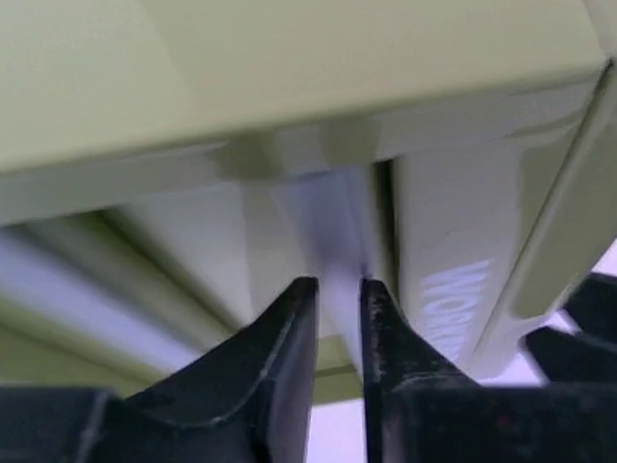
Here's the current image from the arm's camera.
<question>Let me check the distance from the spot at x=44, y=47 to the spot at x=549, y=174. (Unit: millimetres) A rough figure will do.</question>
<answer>around 84 millimeters</answer>
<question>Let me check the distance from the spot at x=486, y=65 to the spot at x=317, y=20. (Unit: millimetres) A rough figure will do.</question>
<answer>around 24 millimeters</answer>
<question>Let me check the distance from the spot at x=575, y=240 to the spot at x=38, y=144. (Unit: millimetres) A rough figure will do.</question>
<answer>around 115 millimeters</answer>
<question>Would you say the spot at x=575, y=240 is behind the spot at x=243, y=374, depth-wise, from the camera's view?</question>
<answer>yes</answer>
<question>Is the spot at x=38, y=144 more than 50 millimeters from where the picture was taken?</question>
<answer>yes</answer>
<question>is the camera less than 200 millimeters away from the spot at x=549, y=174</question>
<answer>yes</answer>
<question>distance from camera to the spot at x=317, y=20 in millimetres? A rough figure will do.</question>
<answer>around 83 millimeters</answer>
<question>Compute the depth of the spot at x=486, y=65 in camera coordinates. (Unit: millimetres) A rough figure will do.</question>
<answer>around 77 millimeters</answer>
